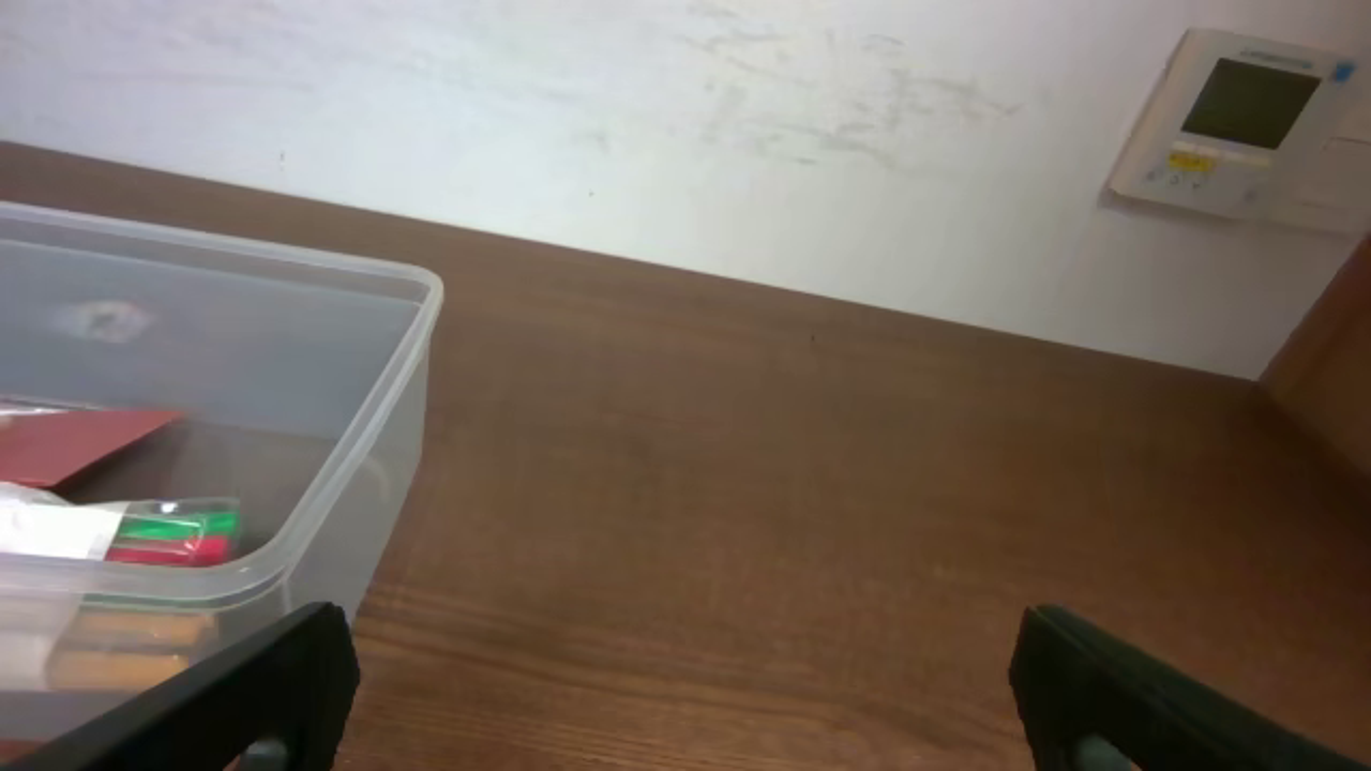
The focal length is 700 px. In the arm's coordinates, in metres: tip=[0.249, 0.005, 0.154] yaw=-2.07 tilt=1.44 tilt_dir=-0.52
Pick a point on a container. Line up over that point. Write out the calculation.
Container: at (245, 333)
Spot straight below the gripper: below the picture
Offset right in the picture ≈ -0.188 m
Offset up in the picture ≈ 0.223 m
Picture right, in the arm's axes = (cos(yaw), sin(yaw)) = (cos(-2.07), sin(-2.07)) = (-0.479, -0.878)
Picture up, in the arm's axes = (-sin(yaw), cos(yaw)) = (0.878, -0.479)
Move = offset right · picture right + offset up · picture up = -0.188 · (-0.479, -0.878) + 0.223 · (0.878, -0.479) = (0.286, 0.058) m
Target = tip + move = (0.249, 0.005) + (0.286, 0.058) = (0.535, 0.063) m
Length of the move = √(0.286² + 0.058²) = 0.292 m
Already lined up (within 0.02 m)? 0.292 ≥ 0.02, so no
